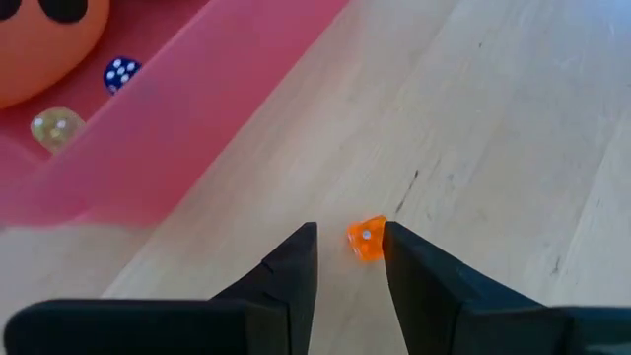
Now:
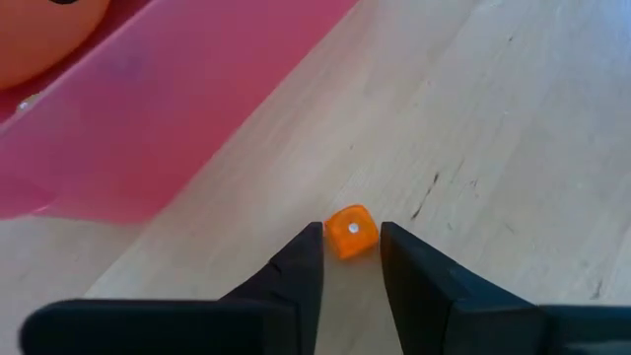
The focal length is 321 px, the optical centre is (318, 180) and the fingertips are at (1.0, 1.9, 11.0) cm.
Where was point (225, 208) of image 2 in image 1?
[226, 210]
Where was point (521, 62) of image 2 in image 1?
[491, 64]
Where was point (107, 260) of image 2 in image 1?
[124, 259]
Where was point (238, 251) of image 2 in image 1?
[239, 248]
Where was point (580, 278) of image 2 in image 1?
[541, 257]
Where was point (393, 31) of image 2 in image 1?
[377, 35]
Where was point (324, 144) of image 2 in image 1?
[316, 147]
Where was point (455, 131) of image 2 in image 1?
[433, 131]
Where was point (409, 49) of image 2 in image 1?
[392, 53]
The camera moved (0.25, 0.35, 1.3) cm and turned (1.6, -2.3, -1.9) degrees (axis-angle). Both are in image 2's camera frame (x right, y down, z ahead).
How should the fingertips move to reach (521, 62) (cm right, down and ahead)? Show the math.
Match in image 1: (491, 64)
Lens distortion: small
Corrected for the turn = (491, 64) rotated by (-1.6, 2.3, 1.9) degrees = (510, 78)
Parallax in y = 78 − 62 = 16 px
Pixels from centre = 78 − 180 = -102 px
Depth = (focal length × move down − pixels from centre × move ahead) ÷ parallax = (321 × 0.35 − (-102) × 1.3) ÷ 16 = (112.35 − (-132.6)) ÷ 16 = 244.95 ÷ 16 = 15.3 cm
Right of the camera = (x − centre x) × depth ÷ focal length = (521 − 318) × 15.3 ÷ 321 = 9.7 cm
Down from the camera = (y − centre y) × depth ÷ focal length = (62 − 180) × 15.3 ÷ 321 = -5.6 cm
Offset = (right, down, depth) − fingertips = (9.7, -5.6, 15.3) − (1.0, 1.9, 11.0) = (8.7, -7.5, 4.3) cm
Between the fingers? no
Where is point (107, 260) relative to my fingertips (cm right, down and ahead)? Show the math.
Match in image 1: (124, 259)
Lens distortion: small
Corrected for the turn = (124, 259) rotated by (-1.6, 2.3, 1.9) degrees = (137, 260)
Parallax in x = 137 − 107 = 30 px
Pixels from centre = 137 − 318 = -181 px
Depth = (focal length × move right − pixels from centre × move ahead) ÷ parallax = (321 × 0.25 − (-181) × 1.3) ÷ 30 = (80.25 − (-235.3)) ÷ 30 = 315.55 ÷ 30 = 10.5 cm
Right of the camera = (x − centre x) × depth ÷ focal length = (107 − 318) × 10.5 ÷ 321 = -6.9 cm
Down from the camera = (y − centre y) × depth ÷ focal length = (260 − 180) × 10.5 ÷ 321 = 2.6 cm
Offset = (right, down, depth) − fingertips = (-6.9, 2.6, 10.5) − (1.0, 1.9, 11.0) = (-7.9, 0.7, -0.5) cm
Between the fingers? no
